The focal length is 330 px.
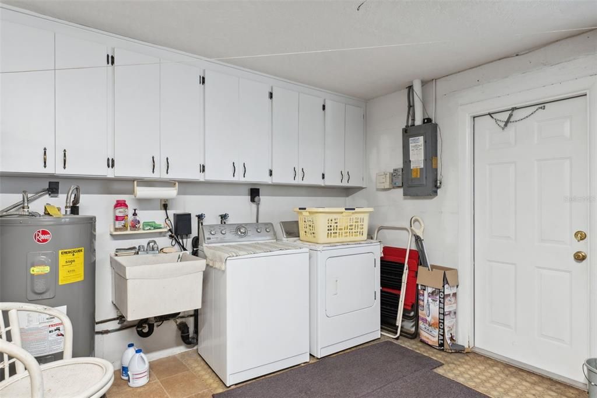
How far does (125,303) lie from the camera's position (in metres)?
2.14

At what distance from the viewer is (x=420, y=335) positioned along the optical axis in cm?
308

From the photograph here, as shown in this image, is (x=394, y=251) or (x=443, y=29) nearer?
(x=443, y=29)

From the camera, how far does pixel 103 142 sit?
2271 mm

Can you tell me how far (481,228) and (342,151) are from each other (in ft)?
5.10

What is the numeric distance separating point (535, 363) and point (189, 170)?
3052 millimetres

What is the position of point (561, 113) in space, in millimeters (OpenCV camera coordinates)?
(1910, -621, 2426)

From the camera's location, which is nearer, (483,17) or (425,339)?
(483,17)

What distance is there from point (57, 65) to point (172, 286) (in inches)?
62.3

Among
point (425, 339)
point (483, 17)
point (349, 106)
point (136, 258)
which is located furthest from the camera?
point (349, 106)

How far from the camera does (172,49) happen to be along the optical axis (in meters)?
2.57

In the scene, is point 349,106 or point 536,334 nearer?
point 536,334

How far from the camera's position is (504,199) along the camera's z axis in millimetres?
2756

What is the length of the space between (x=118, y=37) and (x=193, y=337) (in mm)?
2423

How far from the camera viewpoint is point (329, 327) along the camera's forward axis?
9.14ft

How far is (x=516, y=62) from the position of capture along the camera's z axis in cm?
262

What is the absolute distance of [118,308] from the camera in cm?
251

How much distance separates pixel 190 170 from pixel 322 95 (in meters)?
1.66

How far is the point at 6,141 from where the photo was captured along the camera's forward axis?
1.94m

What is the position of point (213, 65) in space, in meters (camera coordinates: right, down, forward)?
(-0.70, -1.10, 2.76)

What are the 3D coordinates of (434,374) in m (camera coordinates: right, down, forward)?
(1.00, 1.30, 2.47)

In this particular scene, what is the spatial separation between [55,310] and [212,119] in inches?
67.7

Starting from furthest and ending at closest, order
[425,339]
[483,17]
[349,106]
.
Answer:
[349,106] → [425,339] → [483,17]
